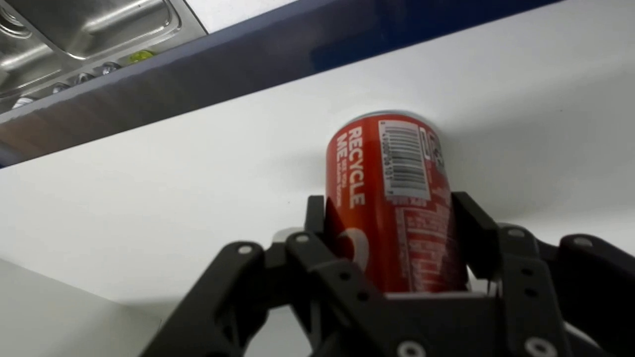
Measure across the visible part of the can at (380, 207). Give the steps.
Actual size ≈ 5.2 cm
Endpoints: (326, 219), (450, 194)
Size in the image = √((450 − 326)² + (219 − 194)²) = 126 px
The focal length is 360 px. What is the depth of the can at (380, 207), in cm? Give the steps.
Distance from the camera = focal length × actual size ÷ size in the image = 360 × 5.2 ÷ 126 = 14.9 cm
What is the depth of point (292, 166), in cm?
19.6
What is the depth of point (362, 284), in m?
0.090
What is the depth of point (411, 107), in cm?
15.8
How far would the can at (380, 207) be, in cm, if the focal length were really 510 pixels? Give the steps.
Distance from the camera = focal length × actual size ÷ size in the image = 510 × 5.2 ÷ 126 = 21.0 cm
